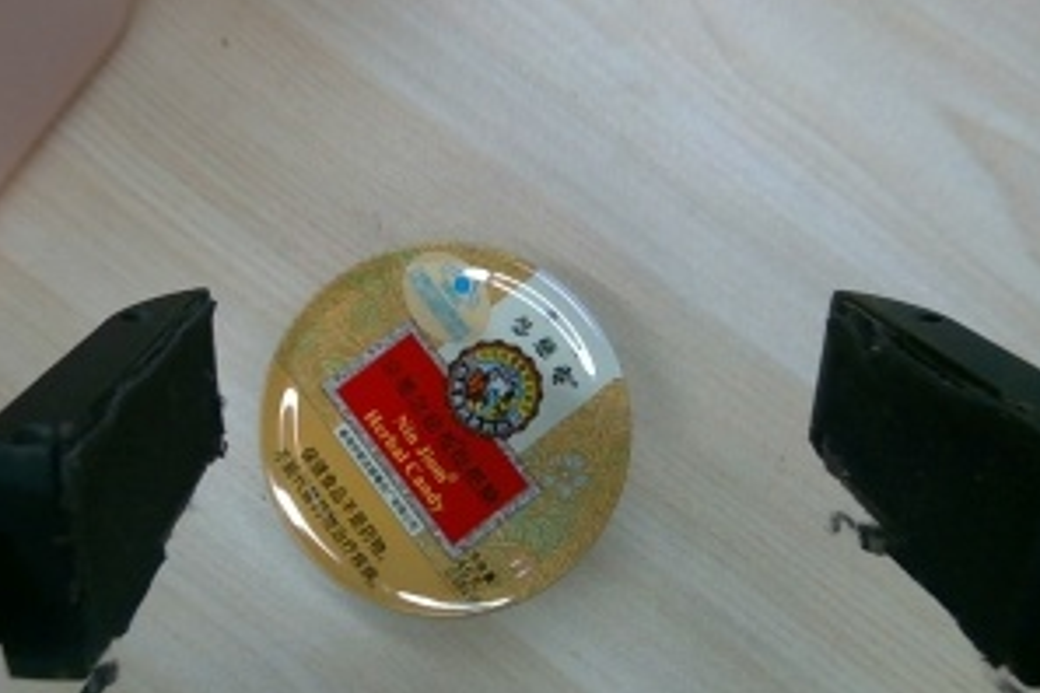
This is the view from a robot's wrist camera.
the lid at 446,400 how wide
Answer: ~0.068 metres
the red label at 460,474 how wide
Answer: ~0.015 metres
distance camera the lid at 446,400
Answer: ~0.142 metres
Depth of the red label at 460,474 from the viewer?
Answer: ~0.141 metres
